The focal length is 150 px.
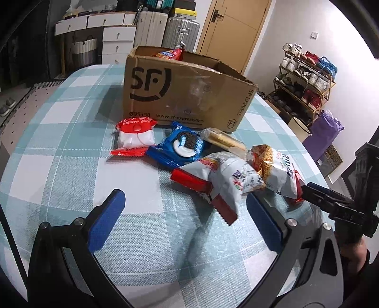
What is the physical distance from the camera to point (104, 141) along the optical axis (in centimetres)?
18.9

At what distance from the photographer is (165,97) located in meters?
0.195

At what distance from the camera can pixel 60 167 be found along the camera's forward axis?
5.45 inches

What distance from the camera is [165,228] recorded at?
133mm

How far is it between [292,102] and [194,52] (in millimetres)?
1516

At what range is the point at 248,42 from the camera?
178.8cm

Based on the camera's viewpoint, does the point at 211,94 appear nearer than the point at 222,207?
No

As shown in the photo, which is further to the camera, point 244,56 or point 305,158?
point 244,56

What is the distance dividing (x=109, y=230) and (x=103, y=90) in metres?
0.314

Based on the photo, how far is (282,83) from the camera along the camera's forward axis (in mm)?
1290

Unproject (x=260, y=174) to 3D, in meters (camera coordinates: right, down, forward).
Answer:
(0.100, 0.034, 0.173)

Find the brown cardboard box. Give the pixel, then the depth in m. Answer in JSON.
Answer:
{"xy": [185, 94], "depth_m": 0.197}

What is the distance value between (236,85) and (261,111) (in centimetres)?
27.6

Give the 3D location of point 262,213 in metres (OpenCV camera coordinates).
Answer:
(0.050, 0.042, 0.078)

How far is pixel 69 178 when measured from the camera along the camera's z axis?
0.135 m

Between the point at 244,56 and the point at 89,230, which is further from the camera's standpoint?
the point at 244,56

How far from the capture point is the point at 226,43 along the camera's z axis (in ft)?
5.817

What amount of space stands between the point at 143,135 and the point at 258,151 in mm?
169
